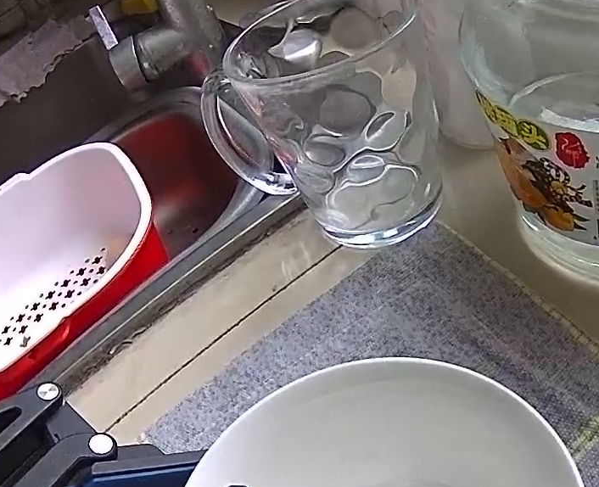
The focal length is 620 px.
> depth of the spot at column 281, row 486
5.9 inches
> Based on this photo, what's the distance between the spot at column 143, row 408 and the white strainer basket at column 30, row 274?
10.3 inches
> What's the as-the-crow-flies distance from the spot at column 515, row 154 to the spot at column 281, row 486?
5.3 inches
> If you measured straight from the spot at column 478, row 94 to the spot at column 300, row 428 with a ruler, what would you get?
5.0 inches
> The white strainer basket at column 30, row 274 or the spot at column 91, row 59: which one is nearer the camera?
the white strainer basket at column 30, row 274
